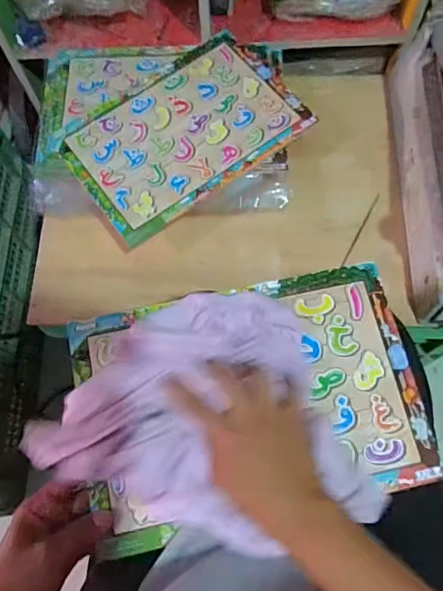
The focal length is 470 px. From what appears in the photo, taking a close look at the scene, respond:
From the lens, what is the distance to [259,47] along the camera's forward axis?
0.683 metres

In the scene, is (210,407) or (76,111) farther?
(76,111)

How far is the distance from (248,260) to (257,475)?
0.337 meters

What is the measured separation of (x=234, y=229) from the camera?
0.642m

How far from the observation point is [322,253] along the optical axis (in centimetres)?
63.3

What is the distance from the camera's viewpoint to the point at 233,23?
716mm

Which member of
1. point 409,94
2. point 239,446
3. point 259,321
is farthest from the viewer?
point 409,94

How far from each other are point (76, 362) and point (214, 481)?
166mm

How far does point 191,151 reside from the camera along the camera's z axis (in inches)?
24.61

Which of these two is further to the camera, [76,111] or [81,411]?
[76,111]

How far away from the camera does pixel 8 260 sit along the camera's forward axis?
804 mm

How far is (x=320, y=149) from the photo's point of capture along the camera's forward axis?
64.0 centimetres

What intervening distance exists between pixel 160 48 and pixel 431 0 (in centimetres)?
37.7

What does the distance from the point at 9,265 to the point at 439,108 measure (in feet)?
2.289

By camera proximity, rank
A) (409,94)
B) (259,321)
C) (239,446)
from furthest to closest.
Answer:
(409,94), (259,321), (239,446)

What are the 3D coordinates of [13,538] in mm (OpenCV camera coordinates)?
(-163, 191, 370)

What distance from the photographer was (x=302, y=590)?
35.1 cm

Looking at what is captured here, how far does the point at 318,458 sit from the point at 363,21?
62.9 centimetres

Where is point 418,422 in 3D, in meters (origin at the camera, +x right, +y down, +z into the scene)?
(0.177, 0.115, 0.425)

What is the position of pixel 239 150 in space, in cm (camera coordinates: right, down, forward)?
(2.4, -19.2, 62.4)

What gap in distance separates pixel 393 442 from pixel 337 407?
5.6 centimetres

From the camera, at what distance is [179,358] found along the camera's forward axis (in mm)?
407
